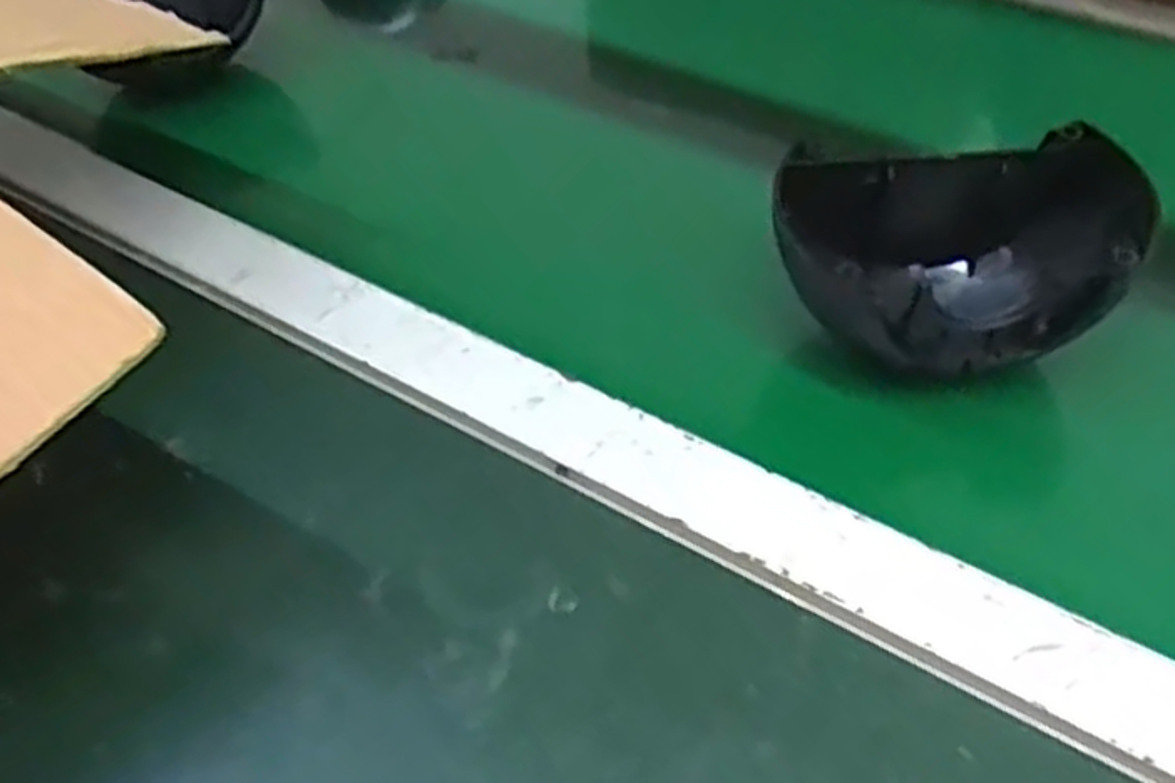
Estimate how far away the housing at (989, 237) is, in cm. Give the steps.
Edges: (778, 254), (1160, 213)
True span ~ 14.8 cm
Span in pixels = sqrt((1160 - 778)**2 + (254 - 213)**2) = 384 px
Focal length ~ 1160 px
Distance = focal length * true span / span in pixels = 1160 * 14.8 / 384 = 44.7 cm
